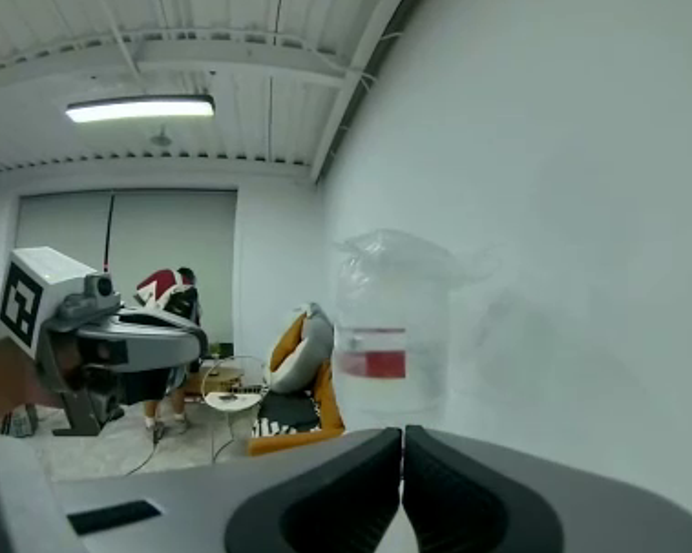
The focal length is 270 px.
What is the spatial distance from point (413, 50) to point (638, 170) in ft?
4.487

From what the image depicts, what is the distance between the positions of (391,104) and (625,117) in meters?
1.376

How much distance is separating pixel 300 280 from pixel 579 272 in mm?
3451

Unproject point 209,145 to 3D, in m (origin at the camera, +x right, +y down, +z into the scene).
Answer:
(-1.746, -1.619, 3.241)

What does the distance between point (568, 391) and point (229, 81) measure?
9.795 ft

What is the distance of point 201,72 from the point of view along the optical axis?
197.8 centimetres

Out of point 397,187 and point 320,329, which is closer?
point 397,187

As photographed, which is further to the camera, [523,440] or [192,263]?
[192,263]

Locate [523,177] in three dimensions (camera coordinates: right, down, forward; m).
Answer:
(0.414, -0.248, 0.554)

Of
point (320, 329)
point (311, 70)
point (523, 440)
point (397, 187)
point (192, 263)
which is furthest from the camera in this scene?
point (192, 263)

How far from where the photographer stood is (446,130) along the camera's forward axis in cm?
89.3

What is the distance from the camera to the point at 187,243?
3660 mm

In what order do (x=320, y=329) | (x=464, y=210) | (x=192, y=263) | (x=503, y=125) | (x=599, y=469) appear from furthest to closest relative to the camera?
(x=192, y=263), (x=320, y=329), (x=464, y=210), (x=503, y=125), (x=599, y=469)

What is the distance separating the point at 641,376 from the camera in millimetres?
265

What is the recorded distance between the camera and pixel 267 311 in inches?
141.24

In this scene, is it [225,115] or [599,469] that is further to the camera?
[225,115]

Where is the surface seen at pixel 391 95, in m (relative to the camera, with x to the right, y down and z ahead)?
(0.226, -1.069, 1.459)

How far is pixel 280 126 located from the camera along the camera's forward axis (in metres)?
2.901

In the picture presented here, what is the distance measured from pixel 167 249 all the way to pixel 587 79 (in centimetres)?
436.2

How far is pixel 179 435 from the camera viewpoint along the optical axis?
226.9cm

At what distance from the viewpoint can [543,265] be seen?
1.620ft

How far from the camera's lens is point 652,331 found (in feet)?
0.848

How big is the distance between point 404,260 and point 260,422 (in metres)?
1.840
